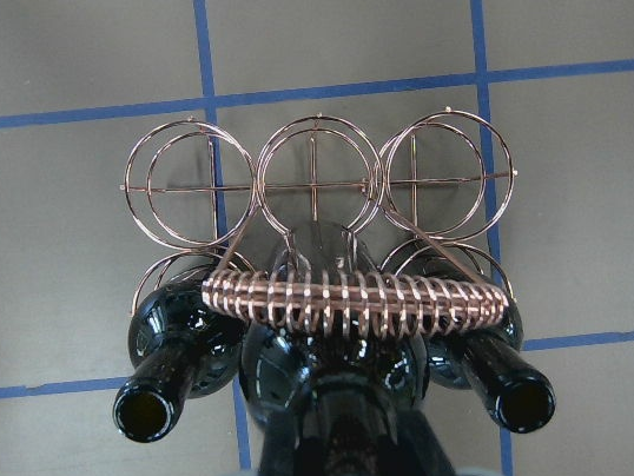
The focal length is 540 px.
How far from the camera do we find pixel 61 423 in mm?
488

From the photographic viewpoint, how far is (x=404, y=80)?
1.550ft

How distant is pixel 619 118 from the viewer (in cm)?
47.9

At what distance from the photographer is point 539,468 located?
500 millimetres

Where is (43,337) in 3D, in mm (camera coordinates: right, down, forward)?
(-245, 89, 482)

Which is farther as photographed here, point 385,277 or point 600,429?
point 600,429

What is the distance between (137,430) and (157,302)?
0.094 m

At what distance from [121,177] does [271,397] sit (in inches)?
13.51

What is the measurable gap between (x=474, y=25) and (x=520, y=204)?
160mm

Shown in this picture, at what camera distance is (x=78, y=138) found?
0.470 meters

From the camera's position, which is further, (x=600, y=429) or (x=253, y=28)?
(x=600, y=429)

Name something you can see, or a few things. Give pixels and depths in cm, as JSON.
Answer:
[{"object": "coil-wrapped handle", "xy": [356, 297], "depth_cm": 16.5}, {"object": "held bottle", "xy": [327, 392], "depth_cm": 16.0}]

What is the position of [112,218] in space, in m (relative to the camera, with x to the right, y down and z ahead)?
(-0.180, -0.017, 0.476)

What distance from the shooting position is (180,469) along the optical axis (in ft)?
1.620

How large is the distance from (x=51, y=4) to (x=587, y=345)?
1.830 feet

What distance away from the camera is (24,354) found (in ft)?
1.583

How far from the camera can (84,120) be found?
47.0 centimetres
